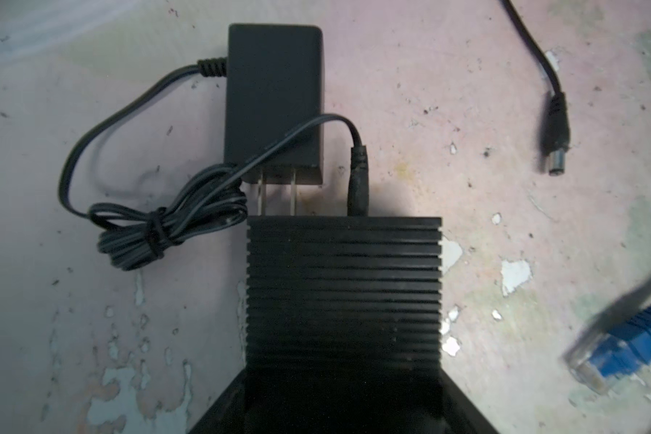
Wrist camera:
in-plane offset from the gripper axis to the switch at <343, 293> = right by 0.2 centimetres / up by 3.8 centimetres
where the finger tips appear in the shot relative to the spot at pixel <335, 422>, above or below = above
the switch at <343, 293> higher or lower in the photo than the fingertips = higher
